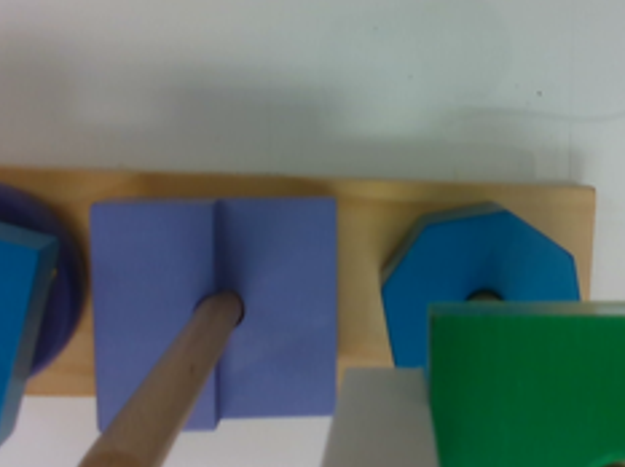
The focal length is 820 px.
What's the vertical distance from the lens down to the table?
32.7 cm
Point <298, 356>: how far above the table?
4.6 cm
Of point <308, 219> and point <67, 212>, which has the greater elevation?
point <308, 219>
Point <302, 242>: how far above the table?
4.5 cm
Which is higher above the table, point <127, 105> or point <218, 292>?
point <218, 292>
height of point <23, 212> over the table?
3.5 cm
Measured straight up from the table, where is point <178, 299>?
5.4 cm
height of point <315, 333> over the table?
4.5 cm
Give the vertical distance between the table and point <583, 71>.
0.0 cm
